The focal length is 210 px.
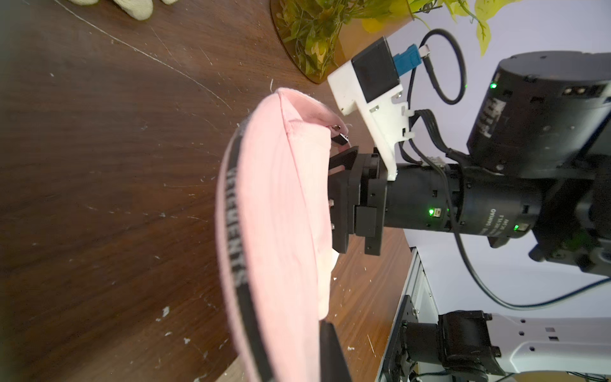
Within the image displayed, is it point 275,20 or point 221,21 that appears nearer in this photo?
point 221,21

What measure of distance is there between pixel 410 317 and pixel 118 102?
552mm

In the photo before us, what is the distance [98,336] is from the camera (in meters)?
0.118

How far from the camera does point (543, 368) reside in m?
0.286

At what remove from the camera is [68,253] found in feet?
0.383

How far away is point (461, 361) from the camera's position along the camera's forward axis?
1.107 ft

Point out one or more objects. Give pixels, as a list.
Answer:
- black band (236,231)

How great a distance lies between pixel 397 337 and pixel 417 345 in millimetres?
39

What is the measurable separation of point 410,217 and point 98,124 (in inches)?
9.27

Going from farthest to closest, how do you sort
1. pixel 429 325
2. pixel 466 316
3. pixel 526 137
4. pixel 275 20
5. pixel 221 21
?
pixel 429 325
pixel 466 316
pixel 275 20
pixel 221 21
pixel 526 137

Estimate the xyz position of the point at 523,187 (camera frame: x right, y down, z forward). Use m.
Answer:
(0.160, -0.014, 0.158)

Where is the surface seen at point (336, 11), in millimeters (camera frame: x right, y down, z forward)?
(43, -255, 299)

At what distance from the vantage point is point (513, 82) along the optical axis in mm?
122

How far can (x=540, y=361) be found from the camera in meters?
0.284

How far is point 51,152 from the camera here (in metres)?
0.121

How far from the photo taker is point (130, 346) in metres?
0.127

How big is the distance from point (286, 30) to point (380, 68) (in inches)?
10.07

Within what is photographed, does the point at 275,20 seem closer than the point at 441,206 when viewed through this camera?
No
